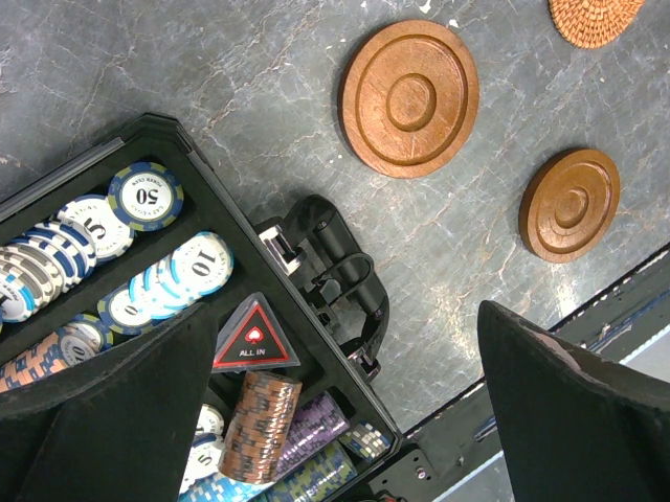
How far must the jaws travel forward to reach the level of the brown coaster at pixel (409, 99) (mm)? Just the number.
213
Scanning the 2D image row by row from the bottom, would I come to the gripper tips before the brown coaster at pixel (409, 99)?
yes
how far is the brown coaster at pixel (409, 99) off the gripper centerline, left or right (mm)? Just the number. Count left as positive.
-46
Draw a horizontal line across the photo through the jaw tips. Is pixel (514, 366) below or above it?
below
